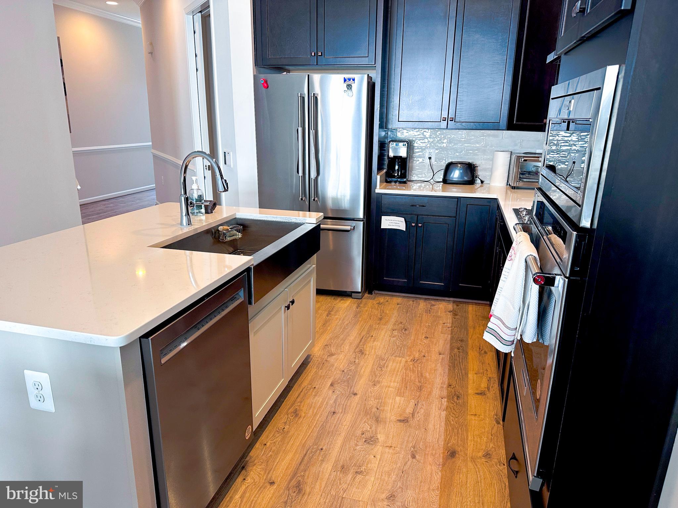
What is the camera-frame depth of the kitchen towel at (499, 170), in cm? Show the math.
Opposite edges: (502, 150), (498, 185)
Real size across the line of sight ~ 31.0 cm
Apparent size = sqrt((502 - 498)**2 + (185 - 150)**2) = 35 px
Focal length ~ 470 px
Depth = focal length * real size / apparent size = 470 * 31.0 / 35 = 416.3 cm
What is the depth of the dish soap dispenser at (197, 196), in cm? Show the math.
Opposite edges: (194, 176), (197, 215)
Real size across the line of sight ~ 22.7 cm
Apparent size = sqrt((197 - 194)**2 + (215 - 176)**2) = 39 px
Depth = focal length * real size / apparent size = 470 * 22.7 / 39 = 273.6 cm
